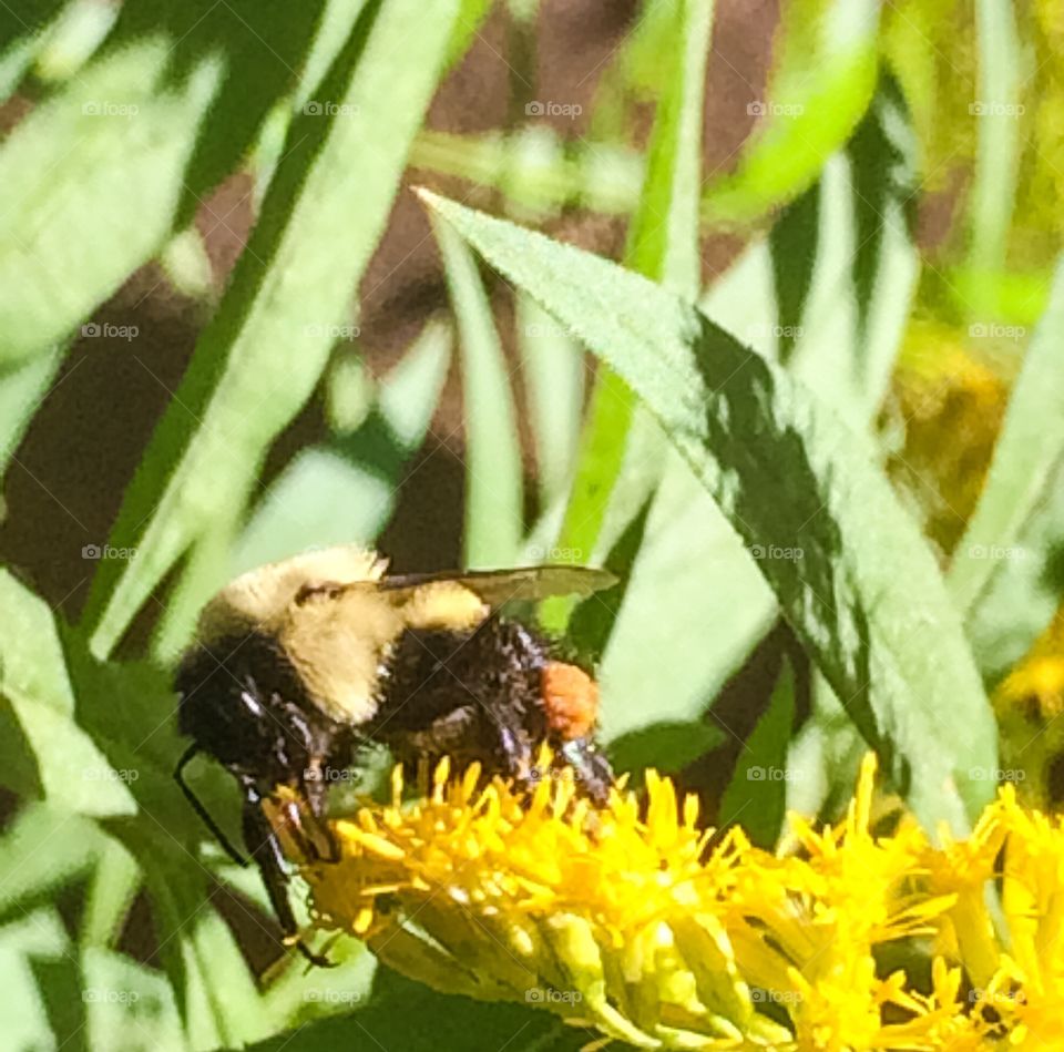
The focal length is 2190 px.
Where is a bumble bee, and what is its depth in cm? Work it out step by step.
Position in the image: (375, 685)
Endpoints: (178, 722), (581, 669)
Size in pixels = √((581 − 178)² + (722 − 669)²) = 406 px
Physical size ≈ 1.4 cm
Depth = focal length × physical size / size in pixels = 2190 × 1.4 / 406 = 7.6 cm
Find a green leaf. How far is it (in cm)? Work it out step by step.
Position in the image: (787, 512)
Endpoints: (423, 193), (991, 765)
Size in pixels = √((991 − 423)² + (765 − 193)²) = 806 px
Physical size ≈ 2.9 cm
Depth = focal length × physical size / size in pixels = 2190 × 2.9 / 806 = 7.9 cm
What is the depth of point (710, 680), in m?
0.092
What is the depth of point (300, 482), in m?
0.091
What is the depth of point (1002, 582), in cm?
9.1
